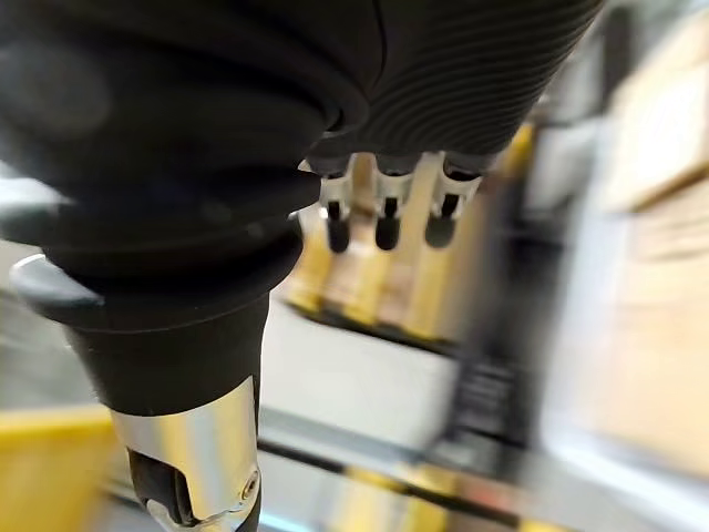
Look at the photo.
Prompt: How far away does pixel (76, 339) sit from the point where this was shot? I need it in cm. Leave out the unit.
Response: 6

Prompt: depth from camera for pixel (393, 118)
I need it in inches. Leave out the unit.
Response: 3

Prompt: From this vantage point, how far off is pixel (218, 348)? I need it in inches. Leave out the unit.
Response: 3

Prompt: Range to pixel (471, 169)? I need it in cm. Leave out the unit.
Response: 10

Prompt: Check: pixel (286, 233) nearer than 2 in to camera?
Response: nope

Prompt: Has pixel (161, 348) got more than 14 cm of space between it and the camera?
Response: nope

